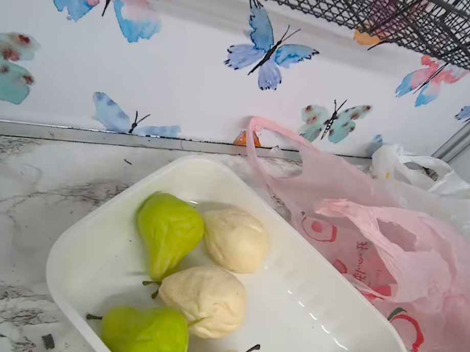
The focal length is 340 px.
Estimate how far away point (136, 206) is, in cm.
37.8
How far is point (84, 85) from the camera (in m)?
0.434
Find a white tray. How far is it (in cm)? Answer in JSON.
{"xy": [331, 346], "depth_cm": 44.0}
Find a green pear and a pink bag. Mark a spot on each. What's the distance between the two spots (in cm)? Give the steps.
Green pear: pixel (168, 220), depth ≈ 36.6 cm
Pink bag: pixel (420, 271), depth ≈ 38.7 cm
Gap across the image ≈ 28.5 cm
Depth gap = 38.7 - 36.6 = 2.1 cm
Distance = sqrt(gap across the image^2 + depth gap^2) = sqrt(28.5^2 + 2.1^2) = 28.6 cm
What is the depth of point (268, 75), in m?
0.508
